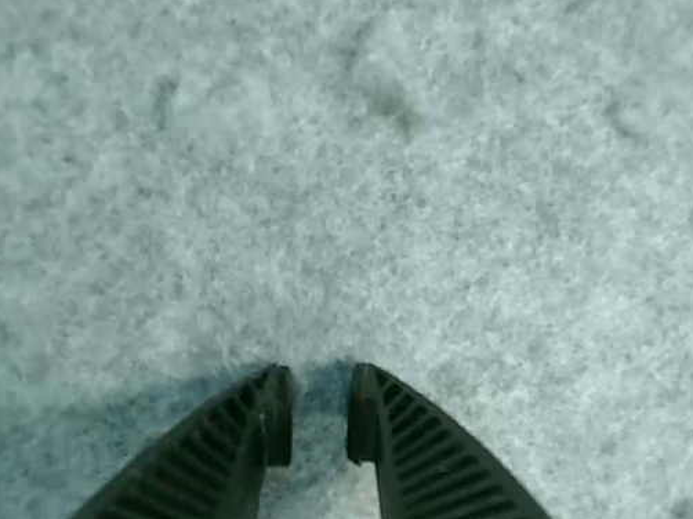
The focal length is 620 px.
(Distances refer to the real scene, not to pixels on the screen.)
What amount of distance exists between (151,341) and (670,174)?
4.46 inches

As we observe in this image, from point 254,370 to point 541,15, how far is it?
0.305 feet

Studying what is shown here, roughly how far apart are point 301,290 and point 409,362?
2.6cm

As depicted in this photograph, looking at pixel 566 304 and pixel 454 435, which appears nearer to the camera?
pixel 454 435

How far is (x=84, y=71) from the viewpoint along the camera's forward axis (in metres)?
0.112

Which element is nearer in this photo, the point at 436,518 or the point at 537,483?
the point at 436,518

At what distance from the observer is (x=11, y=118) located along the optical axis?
0.109 metres

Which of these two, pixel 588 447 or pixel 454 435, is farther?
pixel 588 447

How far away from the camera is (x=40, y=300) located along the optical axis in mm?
110

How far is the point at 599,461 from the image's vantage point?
13.4cm

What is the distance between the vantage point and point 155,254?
0.375 ft

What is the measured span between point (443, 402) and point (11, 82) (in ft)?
0.329

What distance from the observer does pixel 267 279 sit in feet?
0.389

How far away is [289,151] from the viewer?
0.391 feet

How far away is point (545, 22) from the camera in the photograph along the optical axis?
0.428ft

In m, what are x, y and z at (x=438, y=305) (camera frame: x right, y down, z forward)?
(0.019, 0.009, 0.126)

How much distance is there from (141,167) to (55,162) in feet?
0.048

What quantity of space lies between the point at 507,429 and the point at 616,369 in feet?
0.090

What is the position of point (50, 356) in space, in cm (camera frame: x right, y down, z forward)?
(-5.3, 1.7, 11.1)

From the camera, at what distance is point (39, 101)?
4.33 inches

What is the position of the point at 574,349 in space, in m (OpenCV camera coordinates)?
(0.048, 0.019, 0.132)
